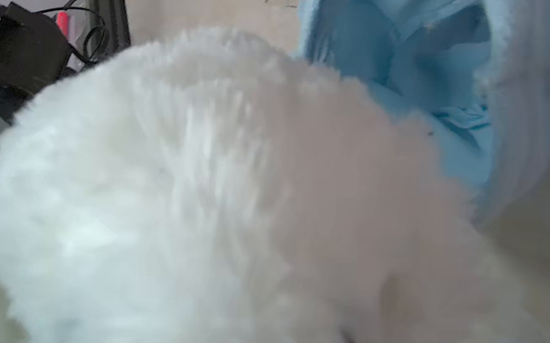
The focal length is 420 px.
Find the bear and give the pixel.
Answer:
(201, 236)

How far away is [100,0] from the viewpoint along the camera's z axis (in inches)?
21.74

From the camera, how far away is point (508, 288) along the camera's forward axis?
0.231m

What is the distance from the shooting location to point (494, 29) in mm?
125

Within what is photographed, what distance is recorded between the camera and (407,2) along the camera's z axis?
185 mm

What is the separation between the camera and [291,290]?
59mm
